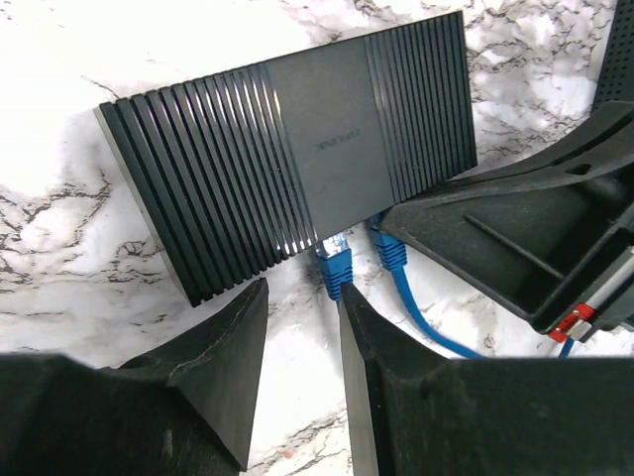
Looking at point (529, 334) and the small black ribbed switch at pixel (297, 149), the one further back is point (529, 334).
In camera coordinates, point (295, 356) has a depth of 7 in.
The vector from the small black ribbed switch at pixel (297, 149) to point (586, 233) has a length of 5 in.
The camera is separated from point (418, 162) by 6 in.
The depth of point (275, 221) is 5 in.
